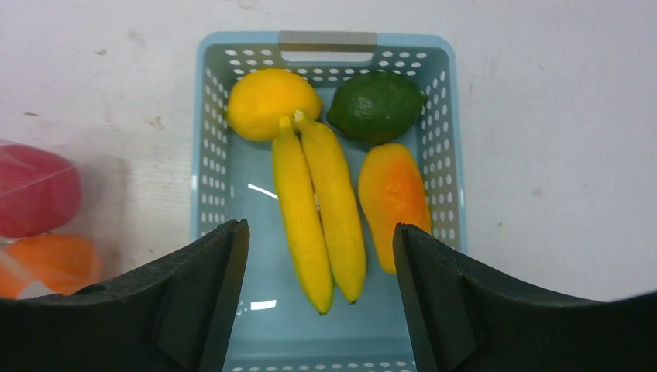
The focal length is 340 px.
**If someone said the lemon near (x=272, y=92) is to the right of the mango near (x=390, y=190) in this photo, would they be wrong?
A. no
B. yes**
B

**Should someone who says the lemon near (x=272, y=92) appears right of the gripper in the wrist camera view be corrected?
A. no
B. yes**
B

